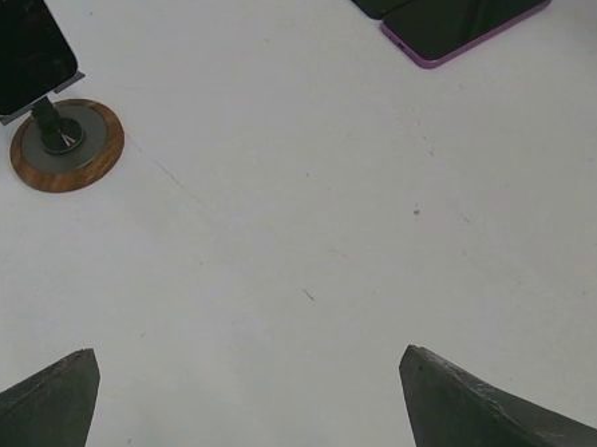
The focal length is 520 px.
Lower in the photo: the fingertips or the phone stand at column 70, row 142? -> The fingertips.
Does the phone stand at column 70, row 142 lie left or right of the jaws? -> Left.
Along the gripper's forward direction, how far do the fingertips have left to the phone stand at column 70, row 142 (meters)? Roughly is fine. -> Roughly 0.28m.
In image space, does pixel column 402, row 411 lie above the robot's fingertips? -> No.
